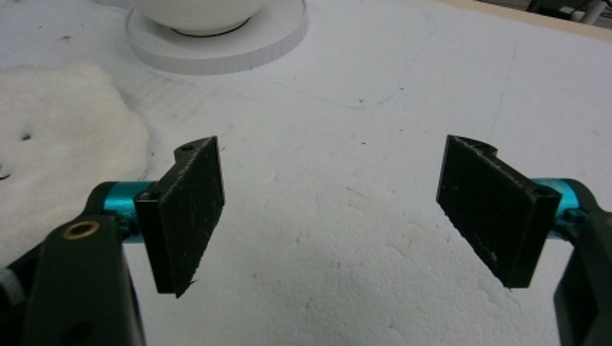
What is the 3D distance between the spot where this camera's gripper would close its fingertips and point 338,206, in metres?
0.062

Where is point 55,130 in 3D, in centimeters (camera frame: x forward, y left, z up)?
(19.6, 15.8, 2.7)

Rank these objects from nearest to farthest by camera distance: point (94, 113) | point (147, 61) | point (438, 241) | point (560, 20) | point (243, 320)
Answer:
point (243, 320)
point (438, 241)
point (94, 113)
point (147, 61)
point (560, 20)

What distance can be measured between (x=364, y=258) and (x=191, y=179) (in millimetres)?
99

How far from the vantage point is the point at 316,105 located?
0.225 metres

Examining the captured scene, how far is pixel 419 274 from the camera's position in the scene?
14.8cm

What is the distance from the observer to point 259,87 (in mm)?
239

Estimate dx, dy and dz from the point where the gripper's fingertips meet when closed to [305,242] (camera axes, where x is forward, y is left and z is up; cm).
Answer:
(4.7, 0.9, -2.9)

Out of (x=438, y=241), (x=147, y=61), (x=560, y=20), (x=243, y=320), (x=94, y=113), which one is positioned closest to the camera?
(x=243, y=320)

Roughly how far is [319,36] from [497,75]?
15.1 cm

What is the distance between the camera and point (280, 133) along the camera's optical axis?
20.8 cm

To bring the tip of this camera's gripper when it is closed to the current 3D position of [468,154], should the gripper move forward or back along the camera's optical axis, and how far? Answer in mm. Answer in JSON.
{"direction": "back", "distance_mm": 19}

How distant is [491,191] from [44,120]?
0.247 metres

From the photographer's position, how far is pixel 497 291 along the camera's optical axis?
0.469 ft

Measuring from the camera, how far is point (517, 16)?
30.3 centimetres

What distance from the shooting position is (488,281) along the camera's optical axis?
5.74 inches

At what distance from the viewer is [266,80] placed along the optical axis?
0.245 m

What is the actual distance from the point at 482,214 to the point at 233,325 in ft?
0.358

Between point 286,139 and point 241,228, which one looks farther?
point 286,139

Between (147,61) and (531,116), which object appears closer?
(531,116)

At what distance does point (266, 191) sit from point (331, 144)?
5.3 cm

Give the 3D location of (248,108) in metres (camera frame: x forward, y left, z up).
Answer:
(0.224, 0.040, 0.046)

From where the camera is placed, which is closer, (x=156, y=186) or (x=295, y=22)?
(x=156, y=186)

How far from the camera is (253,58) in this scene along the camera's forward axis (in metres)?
0.251

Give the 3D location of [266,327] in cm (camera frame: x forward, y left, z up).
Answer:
(13.5, 1.7, -6.7)

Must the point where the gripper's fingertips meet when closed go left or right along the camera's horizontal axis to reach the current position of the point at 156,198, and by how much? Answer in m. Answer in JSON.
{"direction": "left", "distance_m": 0.043}

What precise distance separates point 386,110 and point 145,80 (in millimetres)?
188
